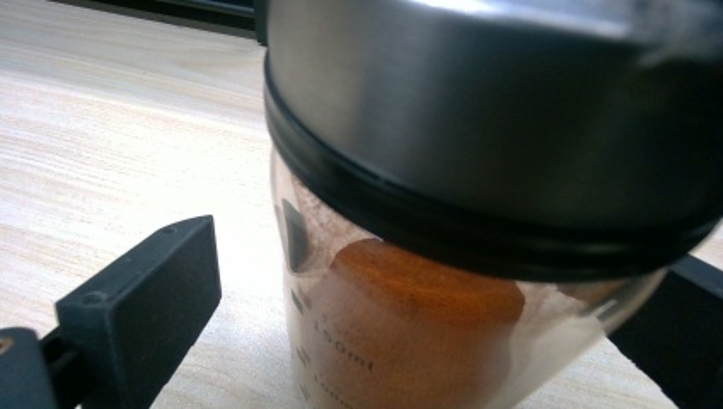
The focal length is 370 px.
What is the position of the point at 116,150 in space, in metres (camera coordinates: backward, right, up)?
(-0.292, -0.194, 0.042)

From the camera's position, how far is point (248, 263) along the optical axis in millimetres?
240

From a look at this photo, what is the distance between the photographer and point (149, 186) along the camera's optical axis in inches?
10.76

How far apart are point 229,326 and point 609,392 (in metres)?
0.216

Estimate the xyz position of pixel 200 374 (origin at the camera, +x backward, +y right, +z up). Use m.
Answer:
(-0.193, -0.084, -0.089)

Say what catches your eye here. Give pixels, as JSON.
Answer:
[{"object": "steel lid", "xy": [474, 125]}]

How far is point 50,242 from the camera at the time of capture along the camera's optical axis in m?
0.234

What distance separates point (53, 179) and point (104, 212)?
0.053 m

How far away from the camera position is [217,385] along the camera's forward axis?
19.0 cm

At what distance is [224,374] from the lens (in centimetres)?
19.4

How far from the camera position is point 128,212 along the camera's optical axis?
25.6cm

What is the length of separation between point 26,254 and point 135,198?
6.8 cm

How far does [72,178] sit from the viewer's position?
271 millimetres

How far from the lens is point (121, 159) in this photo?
287mm
